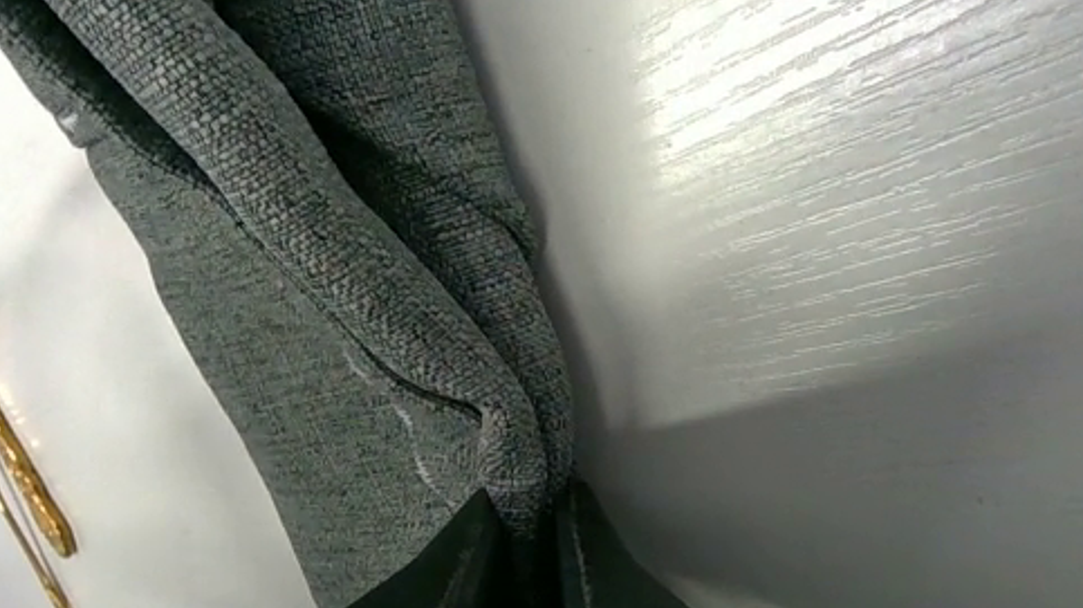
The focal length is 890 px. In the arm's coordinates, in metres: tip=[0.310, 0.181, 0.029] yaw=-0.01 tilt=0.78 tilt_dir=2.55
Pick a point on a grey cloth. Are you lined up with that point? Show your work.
Grey cloth: pixel (229, 19)
Where the gripper would land, going straight down: (559, 487)
Gap right in the image ~ -0.043 m
Gap up in the image ~ 0.076 m
Image right, in the arm's axes = (cos(yaw), sin(yaw)) = (cos(-0.01), sin(-0.01)) = (1.000, -0.010)
Image up, in the arm's axes = (-sin(yaw), cos(yaw)) = (0.010, 1.000)
Move = gap right * image right + gap up * image up = -0.043 * (1.000, -0.010) + 0.076 * (0.010, 1.000) = (-0.042, 0.076) m
New position = tip + move = (0.310, 0.181) + (-0.042, 0.076) = (0.268, 0.257) m
Distance to move = sqrt((-0.042)**2 + 0.076**2) = 0.087 m
Lined up (within 0.02 m)? 0.087 >= 0.02, so no
